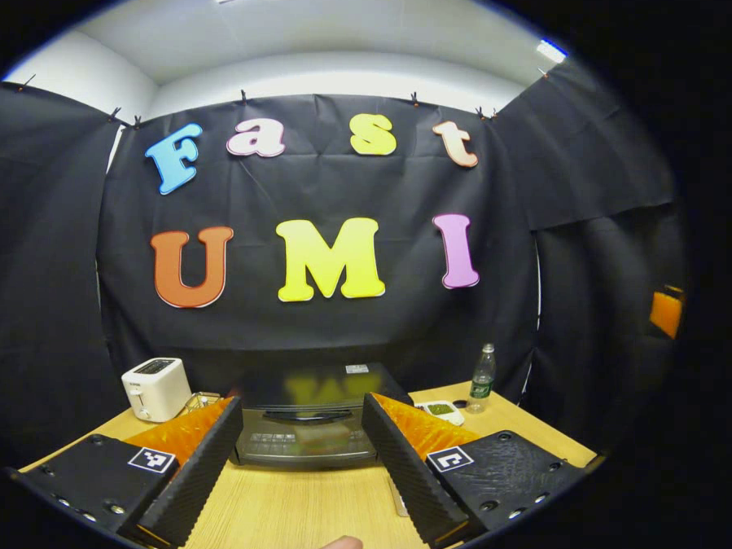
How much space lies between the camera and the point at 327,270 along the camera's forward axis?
810 millimetres

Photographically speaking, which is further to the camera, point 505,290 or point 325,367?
point 505,290

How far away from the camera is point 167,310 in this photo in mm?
653

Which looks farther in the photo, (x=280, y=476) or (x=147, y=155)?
(x=147, y=155)

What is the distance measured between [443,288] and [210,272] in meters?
0.78

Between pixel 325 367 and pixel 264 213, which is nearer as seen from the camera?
pixel 325 367

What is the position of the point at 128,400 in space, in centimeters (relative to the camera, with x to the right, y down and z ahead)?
(-84.7, 54.1, 54.4)

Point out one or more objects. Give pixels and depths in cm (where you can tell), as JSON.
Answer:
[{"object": "electric oven", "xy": [307, 415], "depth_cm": 33.2}, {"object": "small wire rack", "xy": [202, 401]}, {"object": "wooden table", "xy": [293, 517]}, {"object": "upright plastic bottle", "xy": [482, 379], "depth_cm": 55.3}, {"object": "white divided food tray", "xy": [440, 409], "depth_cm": 58.8}, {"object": "white toaster", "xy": [156, 388], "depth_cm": 40.1}]

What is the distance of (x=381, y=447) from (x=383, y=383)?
37.4 cm

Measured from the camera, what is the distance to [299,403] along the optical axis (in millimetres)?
355

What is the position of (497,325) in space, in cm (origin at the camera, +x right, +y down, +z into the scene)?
(53.1, 21.2, 91.7)

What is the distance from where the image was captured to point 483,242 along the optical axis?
93.5 centimetres

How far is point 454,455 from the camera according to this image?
0.07 meters

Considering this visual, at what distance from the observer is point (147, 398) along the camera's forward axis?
1.236 feet

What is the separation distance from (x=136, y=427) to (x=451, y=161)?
144.7 centimetres

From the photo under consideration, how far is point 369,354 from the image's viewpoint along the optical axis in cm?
78.8

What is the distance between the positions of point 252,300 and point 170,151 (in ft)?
2.58

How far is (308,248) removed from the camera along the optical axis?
807 millimetres
